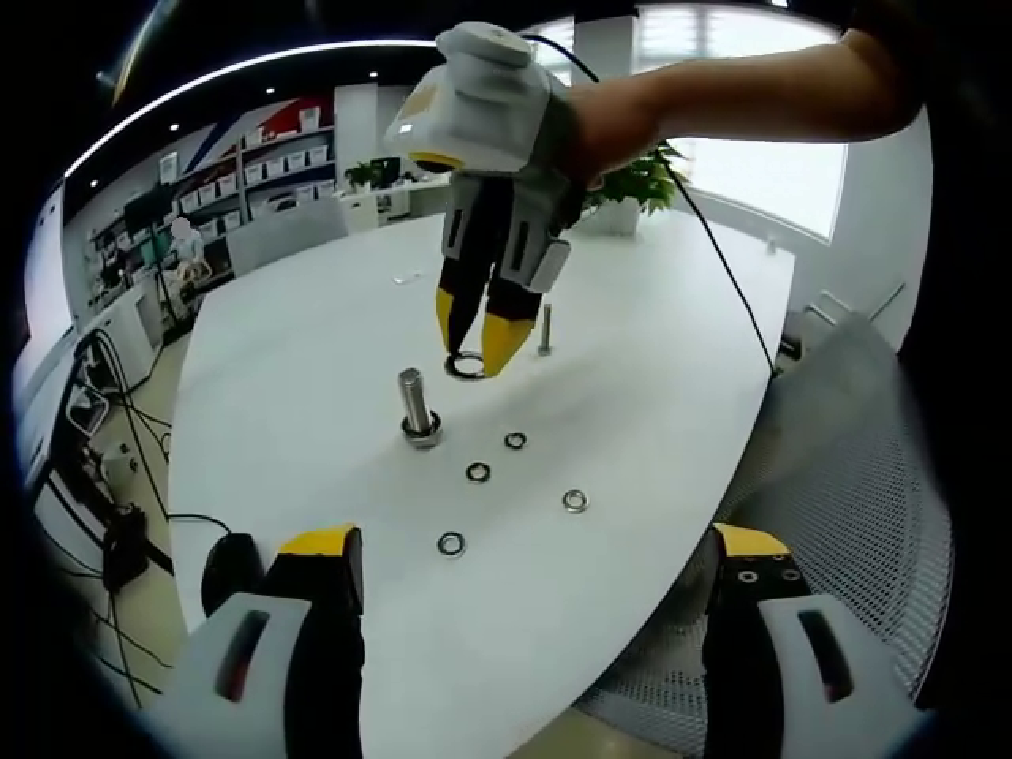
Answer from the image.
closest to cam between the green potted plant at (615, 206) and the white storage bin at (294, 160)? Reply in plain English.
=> In this photo, of the green potted plant at (615, 206) and the white storage bin at (294, 160), the one closer to the camera is the green potted plant.
